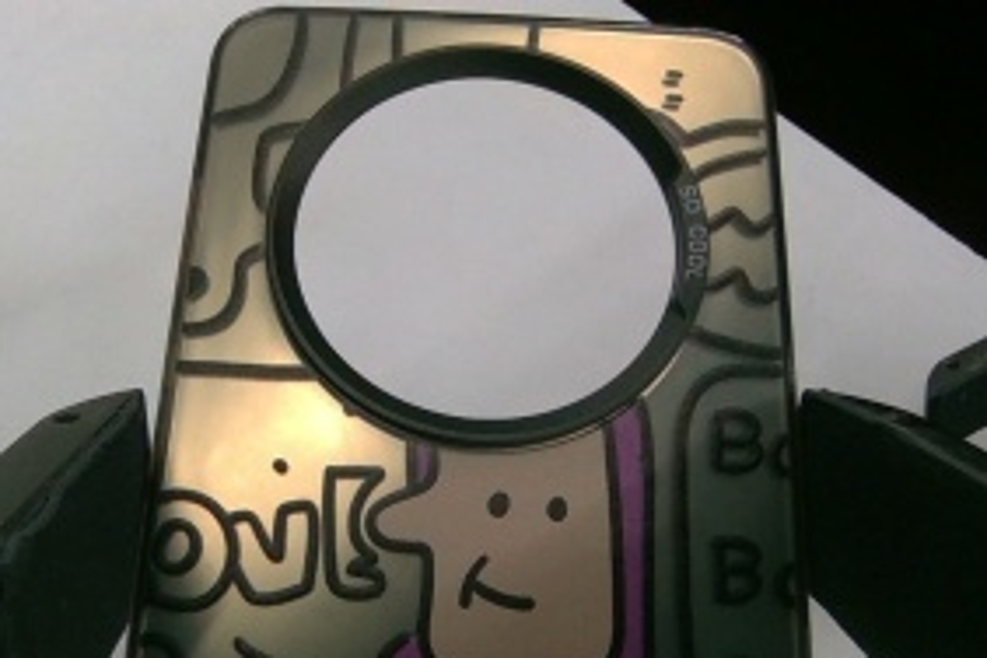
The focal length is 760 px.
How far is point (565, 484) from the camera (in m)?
0.084
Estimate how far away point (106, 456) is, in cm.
7.6
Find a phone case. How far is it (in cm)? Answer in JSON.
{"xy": [467, 631], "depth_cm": 8.1}
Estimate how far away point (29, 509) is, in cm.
6.4
